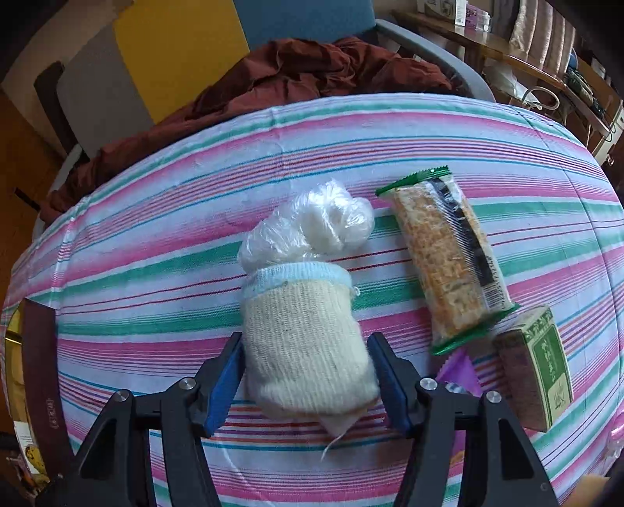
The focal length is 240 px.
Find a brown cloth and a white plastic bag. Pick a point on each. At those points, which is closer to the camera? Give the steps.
Brown cloth: at (287, 71), depth ≈ 28.6 cm
White plastic bag: at (323, 222), depth ≈ 11.4 cm
Comparison: 11.4 < 28.6
Closer: white plastic bag
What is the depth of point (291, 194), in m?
0.166
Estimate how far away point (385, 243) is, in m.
0.143
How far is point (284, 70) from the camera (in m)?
0.284
